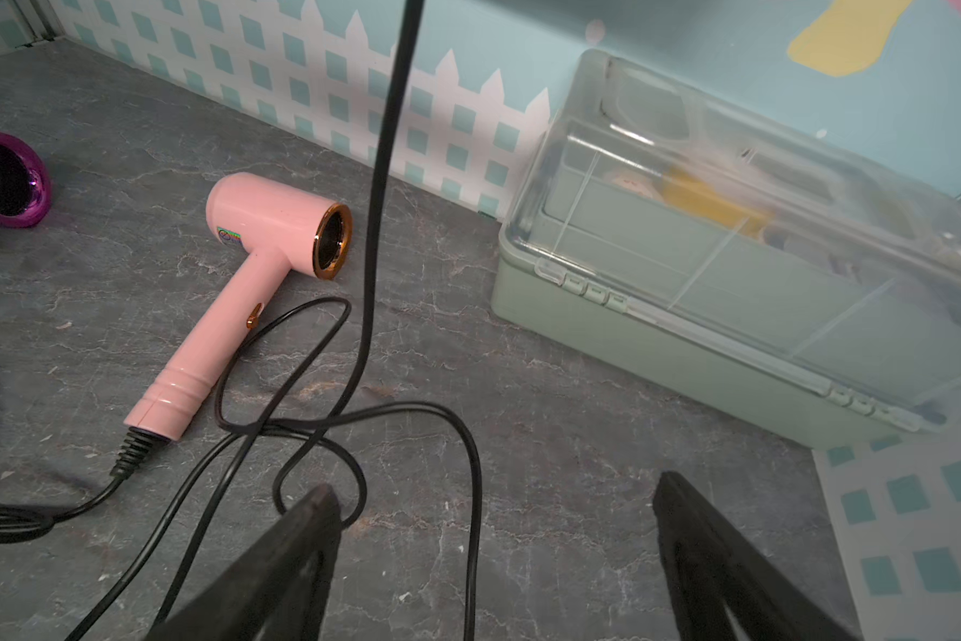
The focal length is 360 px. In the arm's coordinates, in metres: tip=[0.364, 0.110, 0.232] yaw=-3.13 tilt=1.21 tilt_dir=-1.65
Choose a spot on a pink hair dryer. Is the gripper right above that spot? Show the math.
Pink hair dryer: pixel (291, 227)
Going straight down, the gripper lands at: (415, 604)
Gap right in the image ≈ -0.159 m
Gap up in the image ≈ 0.250 m
Image right, in the arm's axes = (cos(yaw), sin(yaw)) = (cos(-3.13), sin(-3.13)) = (-1.000, -0.012)
Image up, in the arm's axes = (-sin(yaw), cos(yaw)) = (0.012, -1.000)
Move = gap right × image right + gap up × image up = -0.159 × (-1.000, -0.012) + 0.250 × (0.012, -1.000) = (0.162, -0.248) m
New position = tip + move = (0.364, 0.110) + (0.162, -0.248) = (0.526, -0.138) m
Length of the move = √(0.162² + (-0.248)²) = 0.296 m
Lined up (within 0.02 m)? 0.296 ≥ 0.02, so no
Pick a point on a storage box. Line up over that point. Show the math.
Storage box: pixel (716, 252)
Going straight down, the gripper lands at: (415, 604)
Gap right in the image ≈ 0.182 m
Gap up in the image ≈ 0.190 m
Image right, in the arm's axes = (cos(yaw), sin(yaw)) = (cos(-3.13), sin(-3.13)) = (-1.000, -0.012)
Image up, in the arm's axes = (-sin(yaw), cos(yaw)) = (0.012, -1.000)
Move = gap right × image right + gap up × image up = 0.182 × (-1.000, -0.012) + 0.190 × (0.012, -1.000) = (-0.180, -0.192) m
New position = tip + move = (0.364, 0.110) + (-0.180, -0.192) = (0.184, -0.082) m
Length of the move = √((-0.180)² + (-0.192)²) = 0.263 m
Lined up before moving (within 0.02 m)? 0.263 ≥ 0.02, so no
